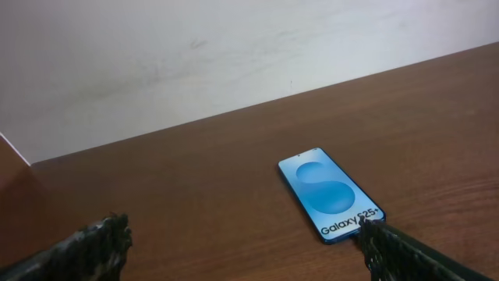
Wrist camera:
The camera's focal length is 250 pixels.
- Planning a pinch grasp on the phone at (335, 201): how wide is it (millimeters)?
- roughly 73 mm
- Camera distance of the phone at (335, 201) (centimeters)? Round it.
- roughly 30 cm
